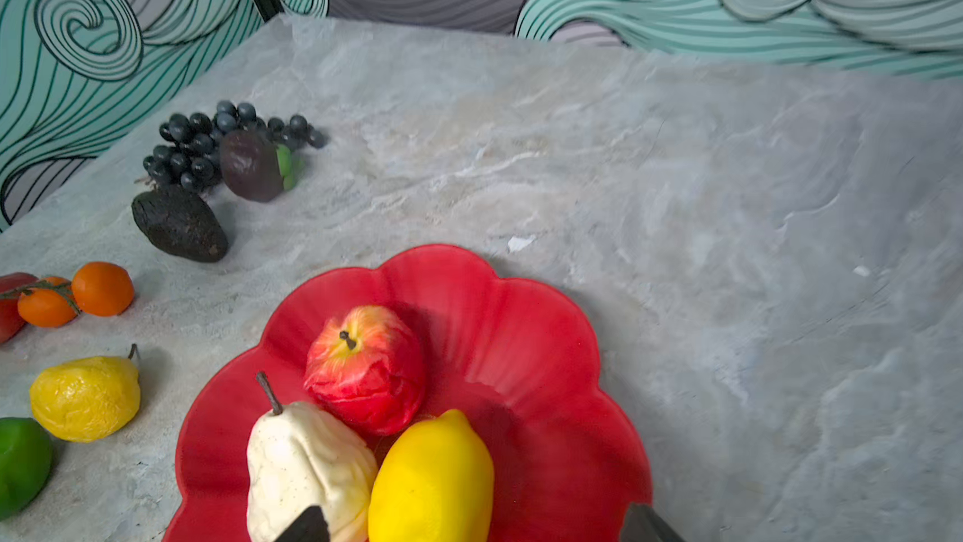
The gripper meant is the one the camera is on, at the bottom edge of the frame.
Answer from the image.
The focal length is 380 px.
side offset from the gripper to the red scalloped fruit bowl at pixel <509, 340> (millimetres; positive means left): -26
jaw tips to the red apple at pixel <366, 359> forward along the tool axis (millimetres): 110
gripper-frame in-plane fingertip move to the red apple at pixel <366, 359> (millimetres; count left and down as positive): 55, 28
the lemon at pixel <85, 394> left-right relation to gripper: left
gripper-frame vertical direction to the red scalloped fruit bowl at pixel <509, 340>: down
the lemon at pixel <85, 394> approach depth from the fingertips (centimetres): 14.1
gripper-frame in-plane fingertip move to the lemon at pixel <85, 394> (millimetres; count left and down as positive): 255, 73
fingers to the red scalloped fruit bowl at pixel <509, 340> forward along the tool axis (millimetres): 154
